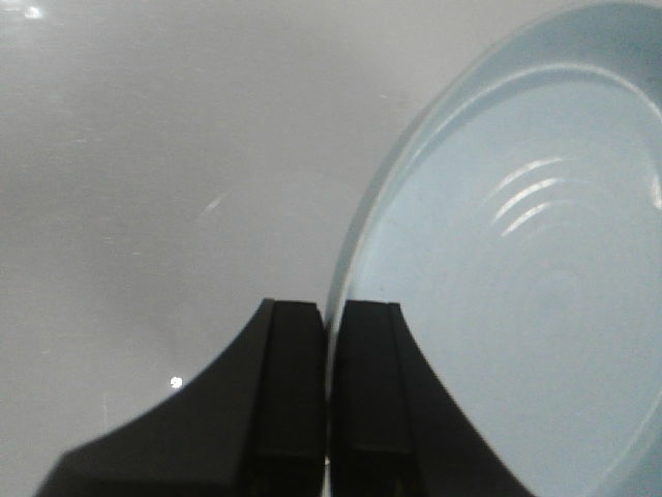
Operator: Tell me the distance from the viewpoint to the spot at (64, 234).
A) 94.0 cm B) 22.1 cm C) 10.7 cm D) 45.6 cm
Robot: B
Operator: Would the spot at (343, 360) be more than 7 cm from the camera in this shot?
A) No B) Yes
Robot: B
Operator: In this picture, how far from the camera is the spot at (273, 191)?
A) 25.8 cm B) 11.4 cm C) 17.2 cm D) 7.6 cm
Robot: A
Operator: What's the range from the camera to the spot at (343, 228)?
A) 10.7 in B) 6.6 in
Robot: A
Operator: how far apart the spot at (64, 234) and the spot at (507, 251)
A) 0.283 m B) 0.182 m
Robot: B
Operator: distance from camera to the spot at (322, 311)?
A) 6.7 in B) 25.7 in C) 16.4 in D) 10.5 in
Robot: D
